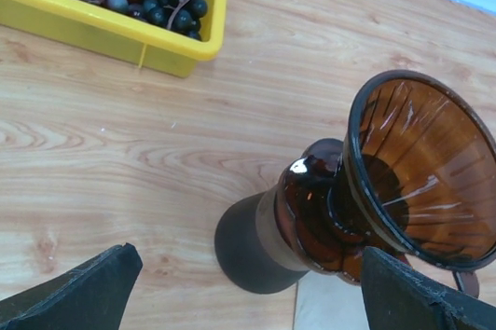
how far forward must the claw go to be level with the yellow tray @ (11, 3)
~245 mm
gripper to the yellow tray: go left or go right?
left
